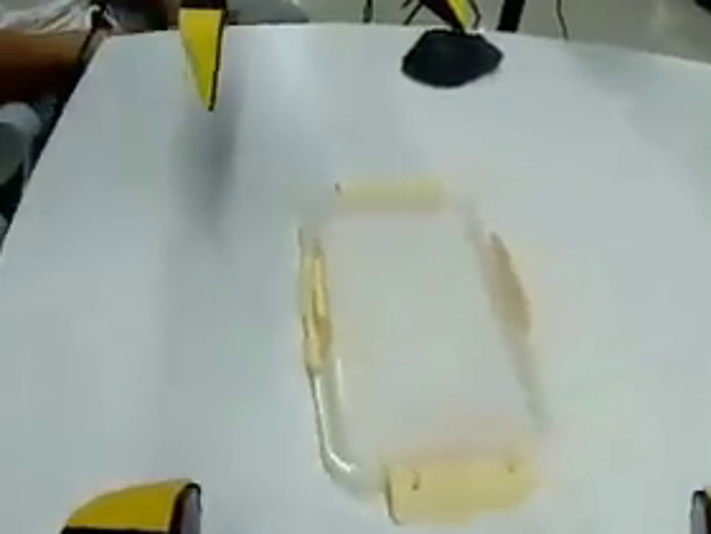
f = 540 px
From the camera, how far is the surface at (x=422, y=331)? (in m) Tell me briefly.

Its depth is about 0.270m.

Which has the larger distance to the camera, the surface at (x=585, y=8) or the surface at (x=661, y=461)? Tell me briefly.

Probably the surface at (x=585, y=8).

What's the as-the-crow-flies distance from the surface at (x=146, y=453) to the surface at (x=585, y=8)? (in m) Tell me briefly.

Roughly 3.427m.

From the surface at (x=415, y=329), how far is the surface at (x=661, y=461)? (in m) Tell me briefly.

Just about 0.145m.

